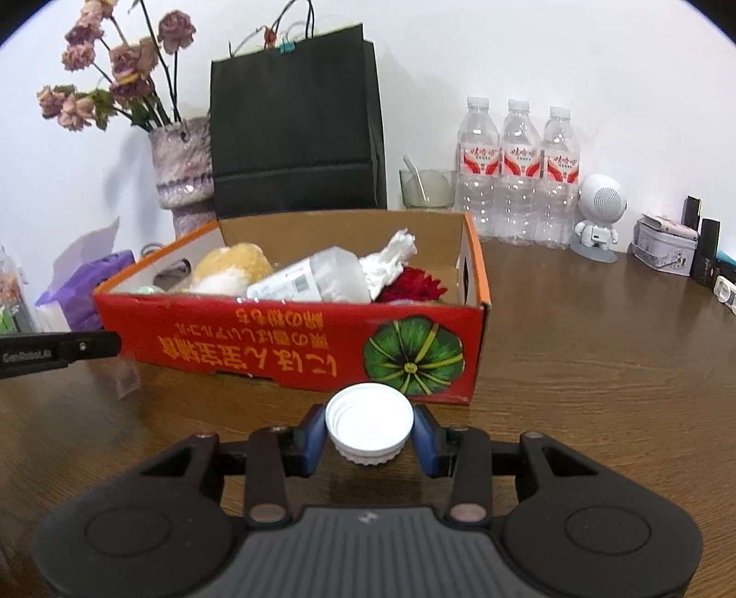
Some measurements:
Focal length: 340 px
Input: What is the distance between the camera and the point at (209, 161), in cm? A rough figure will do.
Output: About 47 centimeters from the camera.
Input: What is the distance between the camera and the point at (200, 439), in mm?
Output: I'd estimate 83 millimeters.
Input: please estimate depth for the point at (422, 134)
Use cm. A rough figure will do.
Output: That's 47 centimeters.
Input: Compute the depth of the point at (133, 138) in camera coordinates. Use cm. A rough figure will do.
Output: The camera is 55 centimeters from the point at (133, 138).
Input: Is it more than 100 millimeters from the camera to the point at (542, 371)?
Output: Yes.
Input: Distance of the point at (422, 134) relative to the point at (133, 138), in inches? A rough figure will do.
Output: About 25 inches, straight-line.
